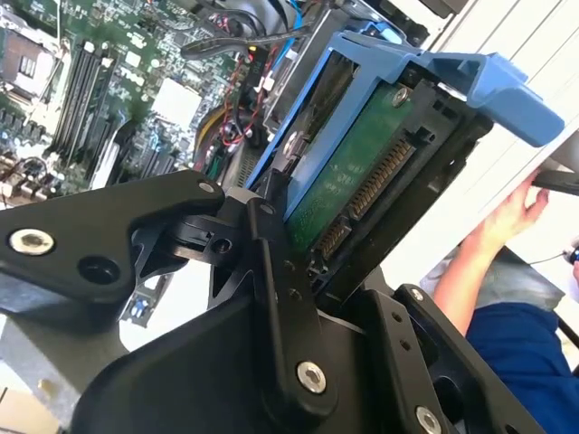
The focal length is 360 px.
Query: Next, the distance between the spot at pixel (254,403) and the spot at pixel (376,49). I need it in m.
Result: 0.111 metres
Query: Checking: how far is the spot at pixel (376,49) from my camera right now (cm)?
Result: I'd estimate 11.9 centimetres.
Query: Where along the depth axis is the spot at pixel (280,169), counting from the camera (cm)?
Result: Somewhere near 16.2 centimetres.
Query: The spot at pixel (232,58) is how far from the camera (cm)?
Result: 39.2 centimetres or so.
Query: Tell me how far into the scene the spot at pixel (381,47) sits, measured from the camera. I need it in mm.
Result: The spot at pixel (381,47) sits about 120 millimetres away.
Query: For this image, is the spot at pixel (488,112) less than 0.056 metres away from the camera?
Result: no
